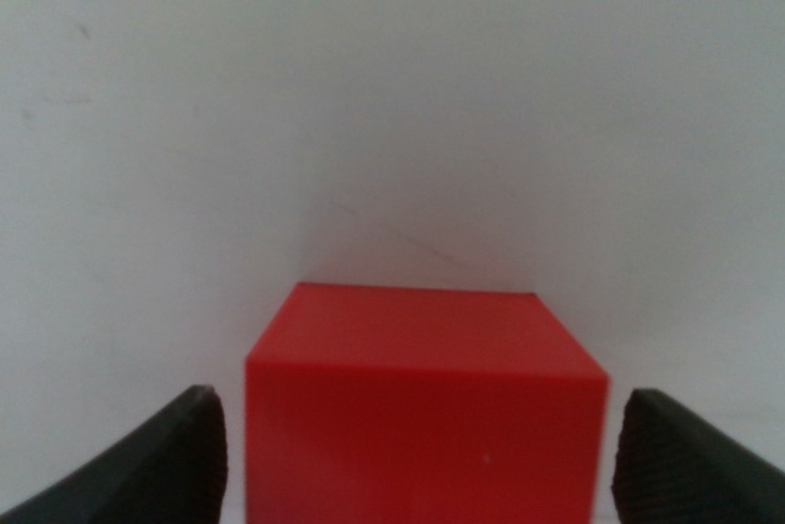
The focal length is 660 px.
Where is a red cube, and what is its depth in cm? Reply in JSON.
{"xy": [425, 399], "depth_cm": 9.9}
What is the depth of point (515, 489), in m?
0.102
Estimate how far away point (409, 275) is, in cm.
14.7
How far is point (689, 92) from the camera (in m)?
0.139
